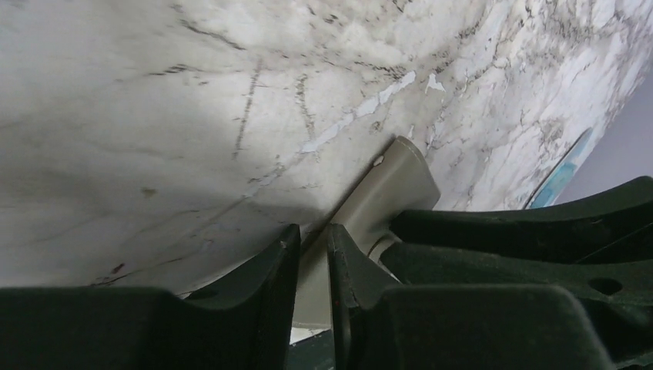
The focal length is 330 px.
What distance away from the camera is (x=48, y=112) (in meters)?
0.071

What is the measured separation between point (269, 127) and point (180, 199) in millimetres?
36

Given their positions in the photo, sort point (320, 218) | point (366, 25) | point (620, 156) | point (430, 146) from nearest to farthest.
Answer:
point (366, 25) < point (320, 218) < point (430, 146) < point (620, 156)

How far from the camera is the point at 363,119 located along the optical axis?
140 millimetres

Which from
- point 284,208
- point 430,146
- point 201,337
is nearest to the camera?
point 201,337

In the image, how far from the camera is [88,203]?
0.086m

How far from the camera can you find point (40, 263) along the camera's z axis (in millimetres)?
87

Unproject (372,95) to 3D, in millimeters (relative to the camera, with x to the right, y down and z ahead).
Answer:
(17, -38, 136)

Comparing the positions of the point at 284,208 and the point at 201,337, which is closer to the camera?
the point at 201,337

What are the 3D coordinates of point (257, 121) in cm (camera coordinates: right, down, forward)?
(-2.3, -2.2, 10.7)

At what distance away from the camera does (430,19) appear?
13.5cm

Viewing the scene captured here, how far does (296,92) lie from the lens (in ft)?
0.364

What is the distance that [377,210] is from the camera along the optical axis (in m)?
0.169

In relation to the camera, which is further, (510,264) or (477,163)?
(477,163)

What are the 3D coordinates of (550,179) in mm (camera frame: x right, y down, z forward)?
(312, -14, 468)

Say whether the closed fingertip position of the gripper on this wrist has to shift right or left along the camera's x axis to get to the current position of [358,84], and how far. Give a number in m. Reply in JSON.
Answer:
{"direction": "right", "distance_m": 0.018}

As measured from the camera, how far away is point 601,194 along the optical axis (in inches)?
6.36

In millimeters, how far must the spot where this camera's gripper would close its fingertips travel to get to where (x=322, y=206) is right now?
12

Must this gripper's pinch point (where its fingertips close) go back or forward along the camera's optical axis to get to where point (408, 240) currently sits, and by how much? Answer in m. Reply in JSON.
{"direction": "forward", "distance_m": 0.030}

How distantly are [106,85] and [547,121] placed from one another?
0.359m

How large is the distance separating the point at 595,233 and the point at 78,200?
0.660 ft

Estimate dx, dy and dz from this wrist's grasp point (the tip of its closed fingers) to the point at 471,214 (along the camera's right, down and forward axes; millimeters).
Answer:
(80, -6, 21)

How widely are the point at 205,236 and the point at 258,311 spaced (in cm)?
6.3

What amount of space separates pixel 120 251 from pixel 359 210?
0.099 meters

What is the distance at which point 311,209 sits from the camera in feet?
0.493

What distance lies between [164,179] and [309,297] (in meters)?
0.103

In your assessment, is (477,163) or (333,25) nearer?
(333,25)
